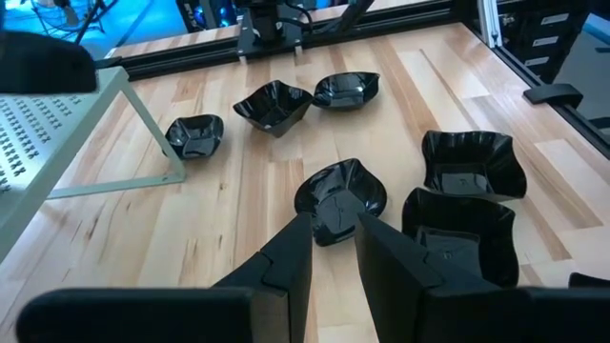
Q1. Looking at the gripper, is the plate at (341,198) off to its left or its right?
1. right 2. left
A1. 1

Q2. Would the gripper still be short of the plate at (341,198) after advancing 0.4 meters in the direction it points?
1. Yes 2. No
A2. 2

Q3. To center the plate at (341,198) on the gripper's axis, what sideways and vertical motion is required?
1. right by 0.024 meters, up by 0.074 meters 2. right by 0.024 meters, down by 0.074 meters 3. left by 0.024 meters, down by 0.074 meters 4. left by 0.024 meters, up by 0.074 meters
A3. 2

